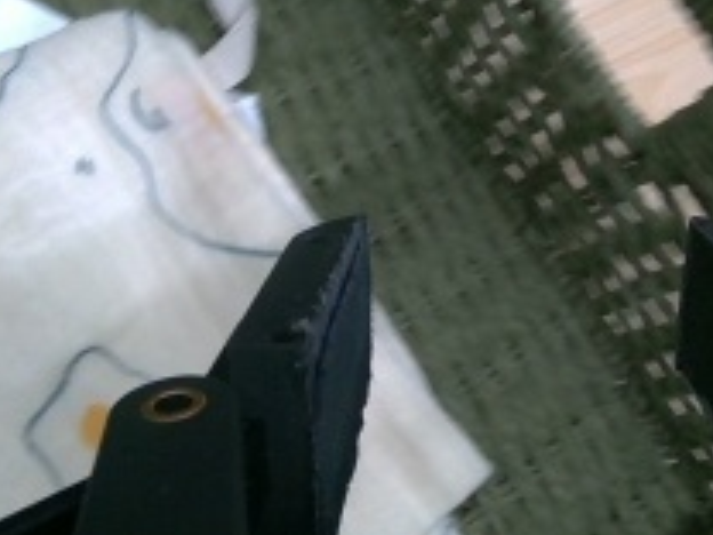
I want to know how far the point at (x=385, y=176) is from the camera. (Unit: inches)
8.4 inches.
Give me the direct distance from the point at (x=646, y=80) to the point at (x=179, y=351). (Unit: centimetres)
17.8 centimetres.
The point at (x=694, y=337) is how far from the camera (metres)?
0.094 metres.
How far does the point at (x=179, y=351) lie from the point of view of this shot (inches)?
7.1 inches.
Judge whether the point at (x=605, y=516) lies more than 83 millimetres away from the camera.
Yes.
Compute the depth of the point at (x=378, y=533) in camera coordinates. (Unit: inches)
7.1 inches.
